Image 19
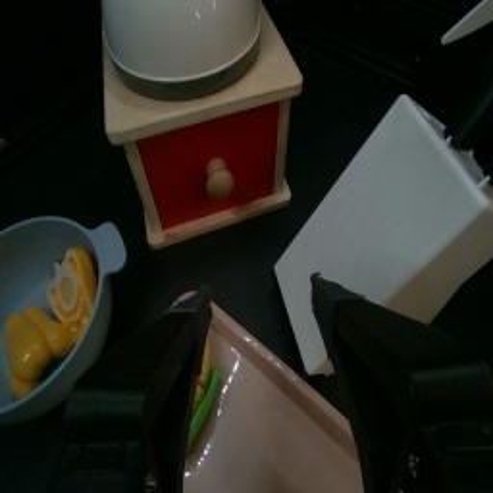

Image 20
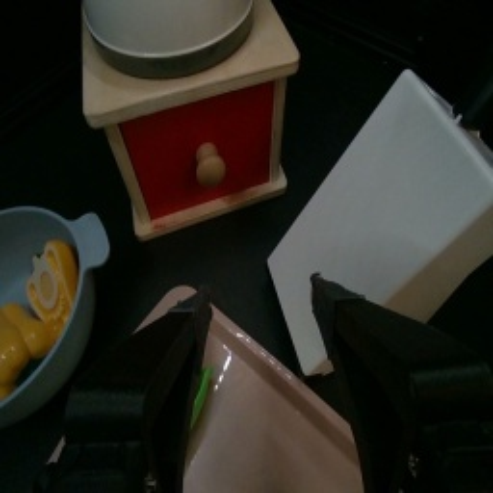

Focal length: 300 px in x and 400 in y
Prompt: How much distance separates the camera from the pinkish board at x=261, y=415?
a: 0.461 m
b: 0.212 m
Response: b: 0.212 m

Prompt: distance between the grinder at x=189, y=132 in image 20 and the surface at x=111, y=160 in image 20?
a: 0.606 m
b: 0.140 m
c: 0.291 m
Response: b: 0.140 m

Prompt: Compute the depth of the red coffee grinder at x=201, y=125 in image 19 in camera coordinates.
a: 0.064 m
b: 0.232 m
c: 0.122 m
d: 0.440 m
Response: b: 0.232 m

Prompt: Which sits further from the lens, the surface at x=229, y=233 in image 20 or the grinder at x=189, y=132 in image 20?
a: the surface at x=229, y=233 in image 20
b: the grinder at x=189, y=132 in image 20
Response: a: the surface at x=229, y=233 in image 20

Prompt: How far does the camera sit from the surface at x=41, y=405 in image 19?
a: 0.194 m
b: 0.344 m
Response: a: 0.194 m

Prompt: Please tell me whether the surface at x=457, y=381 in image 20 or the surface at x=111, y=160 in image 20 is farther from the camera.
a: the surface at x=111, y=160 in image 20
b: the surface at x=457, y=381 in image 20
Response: a: the surface at x=111, y=160 in image 20

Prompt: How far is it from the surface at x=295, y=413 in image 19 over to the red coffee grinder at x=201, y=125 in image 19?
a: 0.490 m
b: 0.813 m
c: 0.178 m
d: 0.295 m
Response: c: 0.178 m

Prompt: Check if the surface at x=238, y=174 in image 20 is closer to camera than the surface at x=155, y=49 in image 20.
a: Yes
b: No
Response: b: No

